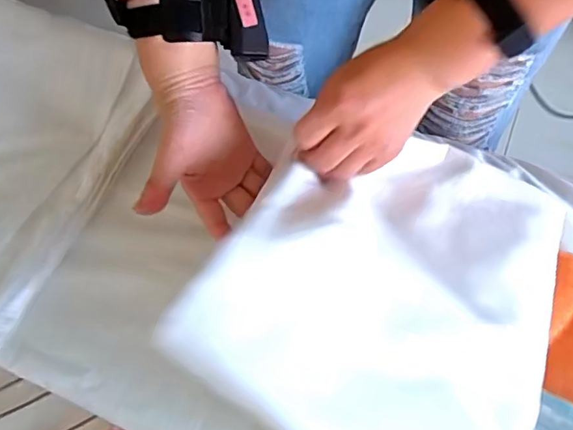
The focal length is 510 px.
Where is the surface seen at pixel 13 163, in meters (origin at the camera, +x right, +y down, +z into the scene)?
(-0.247, -0.047, 0.468)

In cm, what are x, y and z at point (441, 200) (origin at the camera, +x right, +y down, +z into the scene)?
(12.4, -1.2, 40.9)

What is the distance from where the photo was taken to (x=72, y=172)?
0.46m

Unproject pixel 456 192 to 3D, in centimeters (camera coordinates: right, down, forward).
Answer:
(13.9, -1.9, 41.8)

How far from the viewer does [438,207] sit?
402 mm

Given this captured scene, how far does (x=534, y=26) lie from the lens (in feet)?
1.08

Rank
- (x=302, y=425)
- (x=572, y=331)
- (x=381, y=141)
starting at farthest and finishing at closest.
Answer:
(x=572, y=331)
(x=381, y=141)
(x=302, y=425)

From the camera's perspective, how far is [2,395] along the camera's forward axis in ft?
1.32

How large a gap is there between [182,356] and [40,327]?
0.22 metres

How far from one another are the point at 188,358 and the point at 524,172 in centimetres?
37.3

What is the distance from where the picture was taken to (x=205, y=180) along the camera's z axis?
15.77 inches

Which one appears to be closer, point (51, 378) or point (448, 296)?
point (448, 296)

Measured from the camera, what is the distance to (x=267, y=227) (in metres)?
0.29

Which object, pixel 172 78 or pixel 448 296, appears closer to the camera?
pixel 448 296

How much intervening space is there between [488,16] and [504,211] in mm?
153

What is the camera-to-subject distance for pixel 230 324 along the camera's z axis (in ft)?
0.86

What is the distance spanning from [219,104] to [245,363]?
0.720ft

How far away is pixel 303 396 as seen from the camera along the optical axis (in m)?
0.26

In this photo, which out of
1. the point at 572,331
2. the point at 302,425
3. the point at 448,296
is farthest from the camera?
the point at 572,331

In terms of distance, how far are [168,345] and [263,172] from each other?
22.2cm

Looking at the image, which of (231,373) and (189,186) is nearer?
(231,373)

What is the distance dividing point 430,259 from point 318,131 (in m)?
0.12

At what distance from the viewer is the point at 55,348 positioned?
0.41 m
